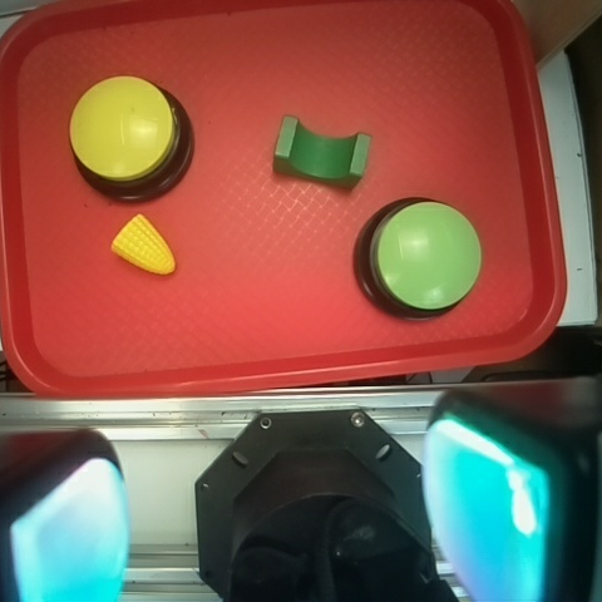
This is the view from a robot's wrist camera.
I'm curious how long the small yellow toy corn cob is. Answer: 4.2 cm
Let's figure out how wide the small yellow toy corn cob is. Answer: 2.6 cm
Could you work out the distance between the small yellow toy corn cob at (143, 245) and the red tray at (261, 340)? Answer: 10.1 cm
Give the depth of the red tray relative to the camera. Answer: 28.6 cm
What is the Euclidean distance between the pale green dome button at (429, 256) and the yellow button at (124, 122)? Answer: 20.6 cm
